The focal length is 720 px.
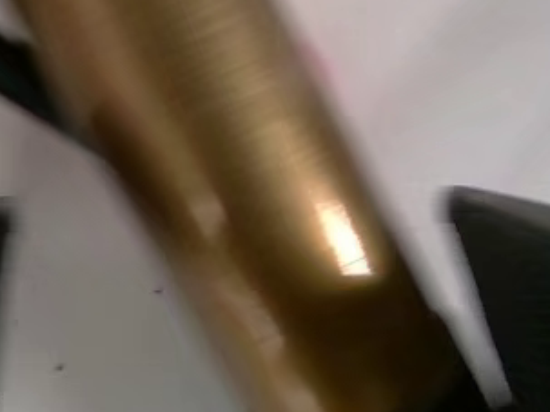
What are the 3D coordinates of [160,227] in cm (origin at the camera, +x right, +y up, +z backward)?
(-1.3, -0.3, -8.4)

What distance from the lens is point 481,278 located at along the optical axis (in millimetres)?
99

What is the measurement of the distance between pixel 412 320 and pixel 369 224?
12 millimetres

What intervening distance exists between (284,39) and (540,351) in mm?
45

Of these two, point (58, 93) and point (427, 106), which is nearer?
point (58, 93)

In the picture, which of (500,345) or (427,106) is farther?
(427,106)

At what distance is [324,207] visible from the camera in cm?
8.4

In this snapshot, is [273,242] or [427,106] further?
[427,106]

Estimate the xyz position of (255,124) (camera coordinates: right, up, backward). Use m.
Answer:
(-0.002, 0.009, -0.080)

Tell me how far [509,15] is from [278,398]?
88mm

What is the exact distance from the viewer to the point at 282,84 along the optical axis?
8.2cm

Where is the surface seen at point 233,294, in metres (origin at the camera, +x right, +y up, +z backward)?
(-0.005, -0.010, -0.084)

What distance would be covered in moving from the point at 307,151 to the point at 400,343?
24 millimetres

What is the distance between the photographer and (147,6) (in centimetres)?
7.5

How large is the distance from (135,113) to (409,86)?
66 millimetres

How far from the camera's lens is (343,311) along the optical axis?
0.276 ft

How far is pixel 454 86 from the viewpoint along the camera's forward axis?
5.27 inches

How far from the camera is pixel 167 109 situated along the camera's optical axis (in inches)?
3.05

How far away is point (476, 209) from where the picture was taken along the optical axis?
9.9 centimetres

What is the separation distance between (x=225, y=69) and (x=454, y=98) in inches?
2.65

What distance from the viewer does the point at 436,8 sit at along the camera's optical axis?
5.15 inches
